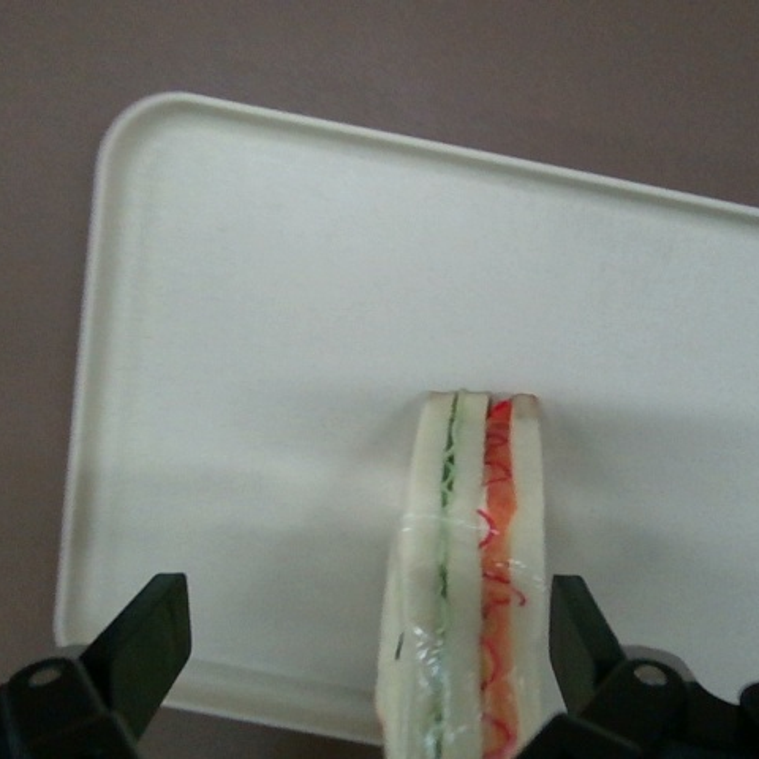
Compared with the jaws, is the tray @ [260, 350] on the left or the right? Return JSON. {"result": "left"}
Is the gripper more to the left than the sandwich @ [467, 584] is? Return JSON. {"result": true}
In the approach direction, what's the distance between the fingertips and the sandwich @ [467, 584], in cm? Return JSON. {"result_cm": 2}
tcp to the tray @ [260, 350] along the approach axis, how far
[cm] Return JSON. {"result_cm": 11}
